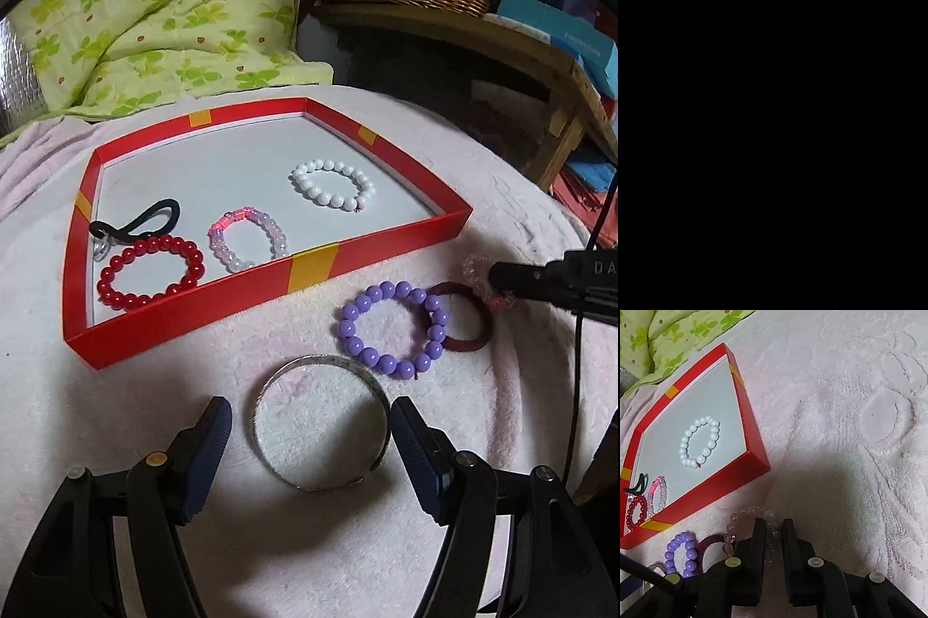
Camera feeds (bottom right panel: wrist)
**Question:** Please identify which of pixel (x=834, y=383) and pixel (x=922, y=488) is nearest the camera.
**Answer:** Pixel (x=922, y=488)

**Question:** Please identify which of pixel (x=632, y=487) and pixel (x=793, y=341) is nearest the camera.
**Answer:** Pixel (x=793, y=341)

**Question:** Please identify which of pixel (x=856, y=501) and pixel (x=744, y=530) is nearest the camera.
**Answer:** Pixel (x=856, y=501)

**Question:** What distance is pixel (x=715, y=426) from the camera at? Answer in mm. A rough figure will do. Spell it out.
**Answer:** Two hundred eight millimetres

